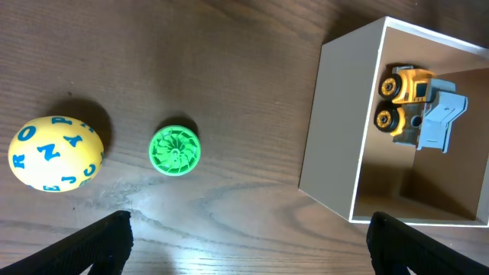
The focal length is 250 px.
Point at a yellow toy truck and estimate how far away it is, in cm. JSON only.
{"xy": [417, 107], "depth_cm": 29.5}
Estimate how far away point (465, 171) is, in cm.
29.5
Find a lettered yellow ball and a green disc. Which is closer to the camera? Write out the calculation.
Lettered yellow ball: at (56, 153), depth ≈ 18.9 cm
Green disc: at (175, 150), depth ≈ 24.9 cm
Depths: 18.9 < 24.9
Closer to the camera: lettered yellow ball
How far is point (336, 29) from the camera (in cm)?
31.6
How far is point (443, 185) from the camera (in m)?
0.32
